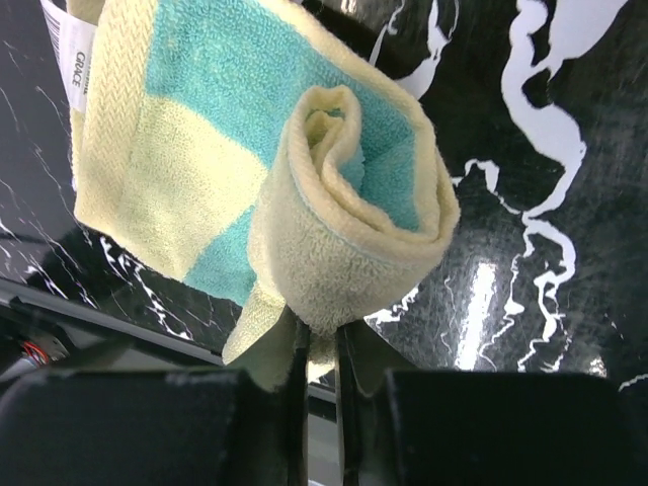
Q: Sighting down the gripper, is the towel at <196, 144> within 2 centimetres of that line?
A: No.
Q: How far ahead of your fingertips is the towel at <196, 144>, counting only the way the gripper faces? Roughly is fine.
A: 4 centimetres.
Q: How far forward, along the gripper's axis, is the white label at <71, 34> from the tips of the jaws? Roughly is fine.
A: 6 centimetres.
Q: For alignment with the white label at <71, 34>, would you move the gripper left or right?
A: Left.
